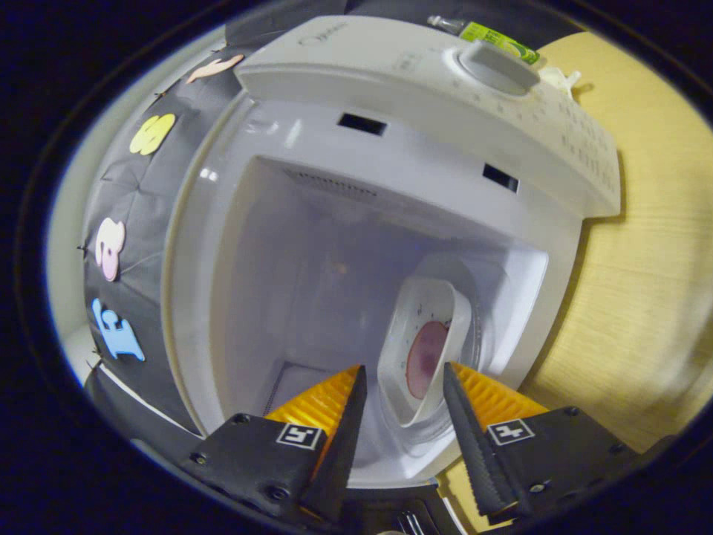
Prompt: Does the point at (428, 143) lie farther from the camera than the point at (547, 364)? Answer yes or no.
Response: no

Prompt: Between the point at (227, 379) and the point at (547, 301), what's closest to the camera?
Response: the point at (547, 301)

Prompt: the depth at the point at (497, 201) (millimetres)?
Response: about 106mm

